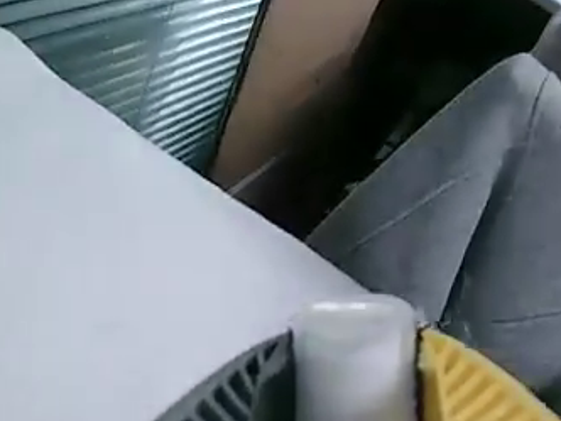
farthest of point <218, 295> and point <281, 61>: point <281, 61>
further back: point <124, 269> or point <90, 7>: point <90, 7>
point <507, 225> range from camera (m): 0.508
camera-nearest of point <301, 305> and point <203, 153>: point <301, 305>
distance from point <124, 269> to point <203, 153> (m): 0.563
